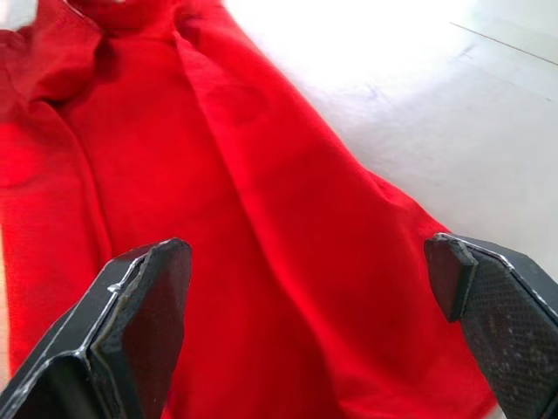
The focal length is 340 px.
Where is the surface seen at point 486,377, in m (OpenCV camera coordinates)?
(0.047, 0.038, 0.076)

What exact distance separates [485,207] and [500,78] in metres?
0.10

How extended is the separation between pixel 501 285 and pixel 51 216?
0.19m

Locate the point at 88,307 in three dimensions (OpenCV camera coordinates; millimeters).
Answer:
(-35, 18, 62)

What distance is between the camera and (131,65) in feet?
0.79

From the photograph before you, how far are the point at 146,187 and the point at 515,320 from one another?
169mm

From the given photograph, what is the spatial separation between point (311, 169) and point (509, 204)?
0.09 metres

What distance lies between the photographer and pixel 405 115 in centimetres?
20.0

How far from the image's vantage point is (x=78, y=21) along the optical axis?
0.25 metres

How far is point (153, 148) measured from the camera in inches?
7.83

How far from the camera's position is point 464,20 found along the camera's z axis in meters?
0.24

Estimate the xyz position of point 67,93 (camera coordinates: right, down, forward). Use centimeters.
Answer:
(-14.1, -7.6, 22.5)

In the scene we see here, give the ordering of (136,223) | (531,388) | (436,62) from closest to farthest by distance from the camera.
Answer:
(531,388) < (136,223) < (436,62)

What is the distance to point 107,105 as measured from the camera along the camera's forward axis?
222 mm

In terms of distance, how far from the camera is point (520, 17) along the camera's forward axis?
238 mm

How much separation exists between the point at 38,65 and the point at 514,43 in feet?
1.05

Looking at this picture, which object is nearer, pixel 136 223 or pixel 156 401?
pixel 156 401

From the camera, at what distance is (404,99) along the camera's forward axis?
0.21 metres

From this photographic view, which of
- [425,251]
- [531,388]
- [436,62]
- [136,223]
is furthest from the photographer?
[436,62]

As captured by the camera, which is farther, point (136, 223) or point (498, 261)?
point (136, 223)

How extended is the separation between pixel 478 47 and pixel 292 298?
21.5 centimetres

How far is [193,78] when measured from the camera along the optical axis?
0.718 feet
